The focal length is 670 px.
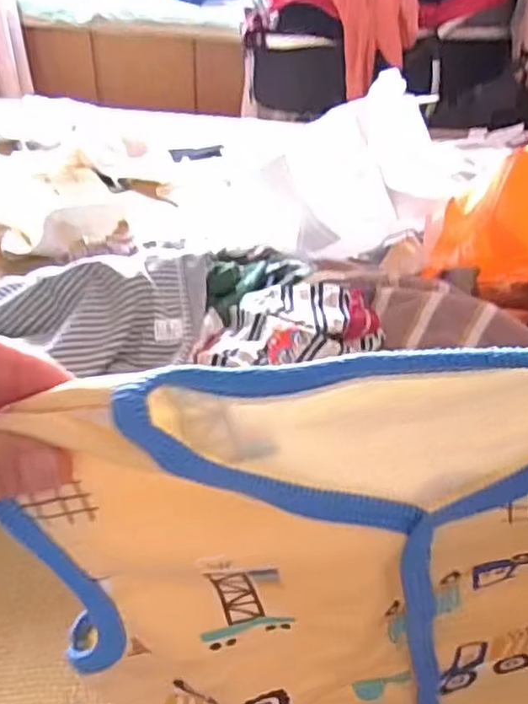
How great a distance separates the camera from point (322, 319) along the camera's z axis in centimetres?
78.7

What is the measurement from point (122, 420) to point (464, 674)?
26.1cm

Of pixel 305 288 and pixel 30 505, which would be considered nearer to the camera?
pixel 30 505

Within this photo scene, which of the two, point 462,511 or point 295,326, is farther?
point 295,326

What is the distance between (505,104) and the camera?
208.0cm

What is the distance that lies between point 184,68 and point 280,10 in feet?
2.004

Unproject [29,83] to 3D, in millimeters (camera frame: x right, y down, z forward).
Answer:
(-748, -861, 2356)

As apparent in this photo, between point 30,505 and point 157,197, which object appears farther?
point 157,197

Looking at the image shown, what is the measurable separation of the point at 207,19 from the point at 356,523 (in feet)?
8.050

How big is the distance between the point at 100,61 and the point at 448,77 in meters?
1.187

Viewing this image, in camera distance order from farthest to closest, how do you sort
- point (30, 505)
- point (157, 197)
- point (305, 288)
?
point (157, 197)
point (305, 288)
point (30, 505)

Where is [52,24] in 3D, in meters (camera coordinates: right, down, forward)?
(-0.668, -1.047, 2.345)

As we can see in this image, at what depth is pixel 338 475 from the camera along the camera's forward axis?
9.46 inches

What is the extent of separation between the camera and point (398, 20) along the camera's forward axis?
1866 mm

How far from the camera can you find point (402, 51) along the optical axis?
187.6 cm

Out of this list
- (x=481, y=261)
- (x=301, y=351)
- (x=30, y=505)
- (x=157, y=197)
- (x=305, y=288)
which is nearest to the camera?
(x=30, y=505)

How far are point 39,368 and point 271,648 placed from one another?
0.160 meters

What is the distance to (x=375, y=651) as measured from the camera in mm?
301

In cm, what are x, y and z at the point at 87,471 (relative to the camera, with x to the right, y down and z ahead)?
(-5.9, 4.1, 22.9)

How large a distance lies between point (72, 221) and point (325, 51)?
1.106 m

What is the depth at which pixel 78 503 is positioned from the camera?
233 millimetres

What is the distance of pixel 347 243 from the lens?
39.98 inches

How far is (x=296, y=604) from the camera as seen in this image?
274mm
